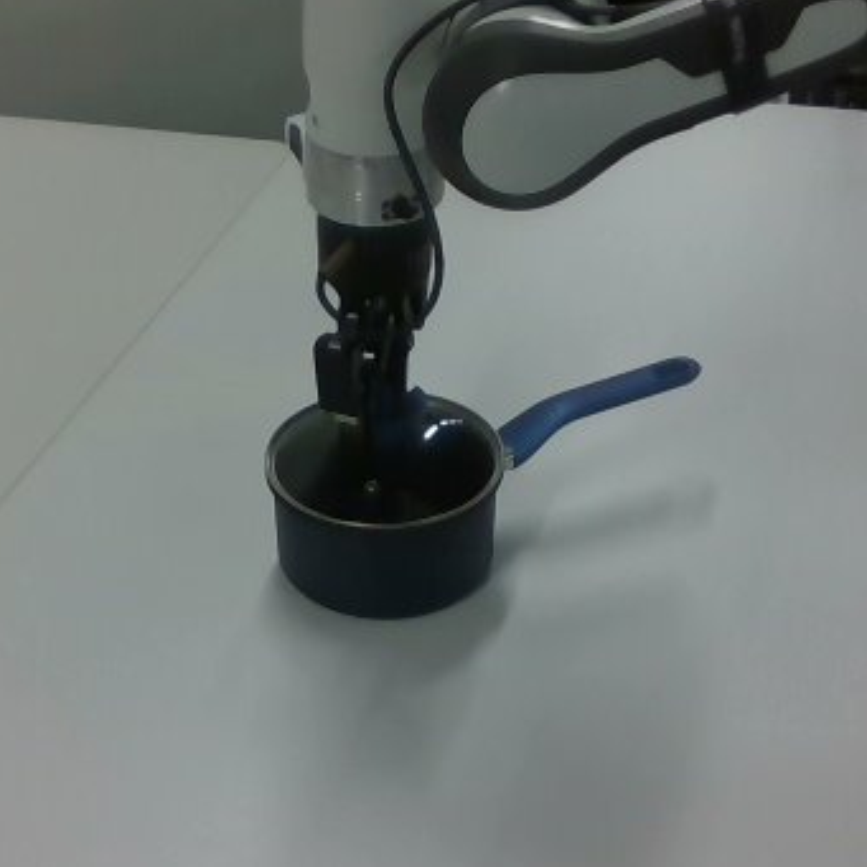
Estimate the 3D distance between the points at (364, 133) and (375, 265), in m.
0.092
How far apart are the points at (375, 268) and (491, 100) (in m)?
0.191
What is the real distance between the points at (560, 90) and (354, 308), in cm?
23.8
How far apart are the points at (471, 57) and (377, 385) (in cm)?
34.0
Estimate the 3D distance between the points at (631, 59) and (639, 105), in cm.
2.4
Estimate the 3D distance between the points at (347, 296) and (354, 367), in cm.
4.6
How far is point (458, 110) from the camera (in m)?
0.809
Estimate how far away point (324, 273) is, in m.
0.996
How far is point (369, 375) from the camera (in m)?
1.023
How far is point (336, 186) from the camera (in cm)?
93.6
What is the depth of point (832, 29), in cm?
77.5
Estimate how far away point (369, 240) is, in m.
0.958
